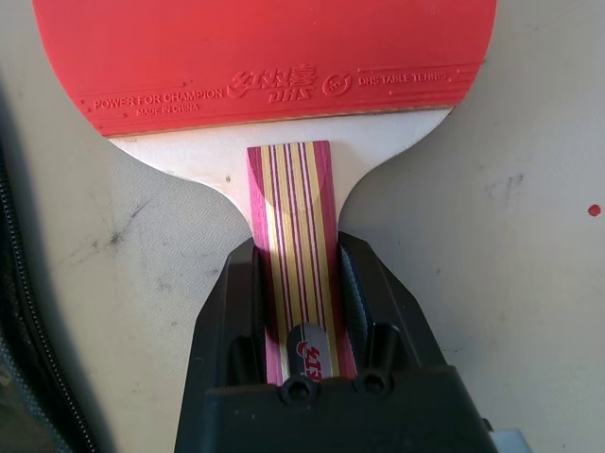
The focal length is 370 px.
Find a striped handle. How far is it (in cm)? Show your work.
Position in the image: (290, 175)
Endpoints: (263, 265), (337, 258)
Size in the image = √((337 − 263)² + (265 − 258)²) = 74 px
Physical size ≈ 2.3 cm
Depth = focal length × physical size / size in the image = 370 × 2.3 / 74 = 11.5 cm
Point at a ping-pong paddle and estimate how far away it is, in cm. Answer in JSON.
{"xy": [192, 84], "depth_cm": 11.2}
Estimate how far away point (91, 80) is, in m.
0.110
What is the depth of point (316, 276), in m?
0.116
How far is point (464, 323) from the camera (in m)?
0.144
